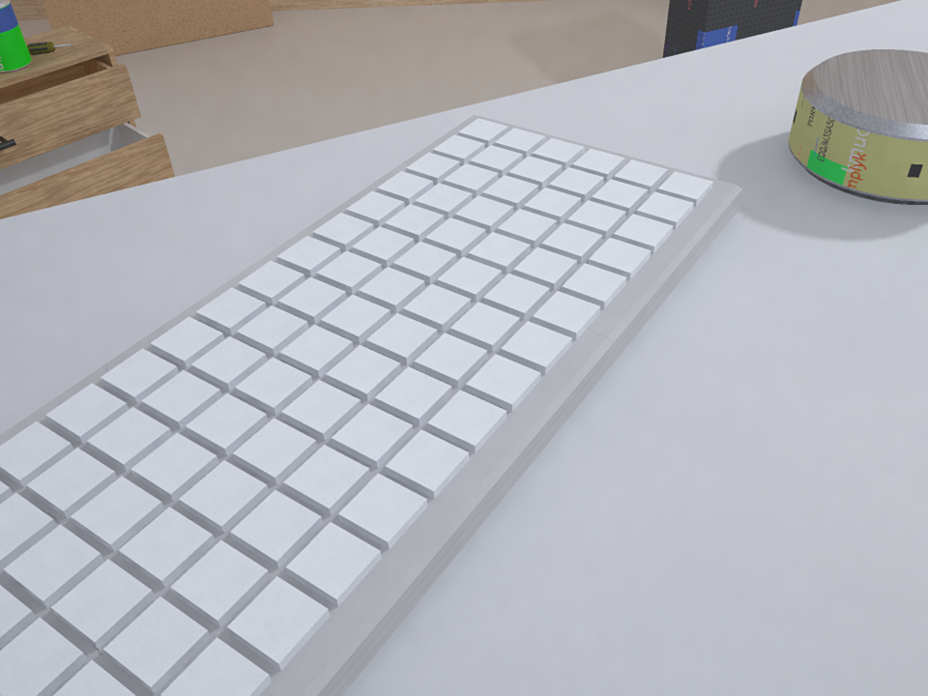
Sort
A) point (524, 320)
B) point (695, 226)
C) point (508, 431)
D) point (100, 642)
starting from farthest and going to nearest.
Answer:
point (695, 226)
point (524, 320)
point (508, 431)
point (100, 642)

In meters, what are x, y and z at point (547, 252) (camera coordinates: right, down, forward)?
(0.030, -0.034, 0.299)

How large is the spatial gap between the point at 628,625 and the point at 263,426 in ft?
0.371

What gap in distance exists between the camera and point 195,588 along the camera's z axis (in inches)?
7.79

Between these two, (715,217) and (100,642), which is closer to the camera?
(100,642)

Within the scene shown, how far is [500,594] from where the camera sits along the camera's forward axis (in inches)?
8.41

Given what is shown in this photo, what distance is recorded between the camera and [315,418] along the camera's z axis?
24.0 cm

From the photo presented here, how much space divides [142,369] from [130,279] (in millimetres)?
80

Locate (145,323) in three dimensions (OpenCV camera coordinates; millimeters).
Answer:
(-114, -9, 303)

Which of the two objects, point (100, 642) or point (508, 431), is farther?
point (508, 431)

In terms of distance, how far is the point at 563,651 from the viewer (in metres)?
0.201

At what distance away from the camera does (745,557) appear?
0.220 m

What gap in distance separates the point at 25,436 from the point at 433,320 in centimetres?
12.3

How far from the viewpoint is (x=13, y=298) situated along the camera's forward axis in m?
0.318

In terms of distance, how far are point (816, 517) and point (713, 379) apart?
0.189 feet

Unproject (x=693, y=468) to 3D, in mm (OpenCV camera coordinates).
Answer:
(66, 35, 243)

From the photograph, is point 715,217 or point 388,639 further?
point 715,217

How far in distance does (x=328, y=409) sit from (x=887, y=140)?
24.3 centimetres

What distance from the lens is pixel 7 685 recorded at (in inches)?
7.12

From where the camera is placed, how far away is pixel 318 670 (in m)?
0.184

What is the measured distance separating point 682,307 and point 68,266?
236 millimetres

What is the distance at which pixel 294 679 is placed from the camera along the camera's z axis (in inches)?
7.21

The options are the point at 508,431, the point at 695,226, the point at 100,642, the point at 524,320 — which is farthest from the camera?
the point at 695,226
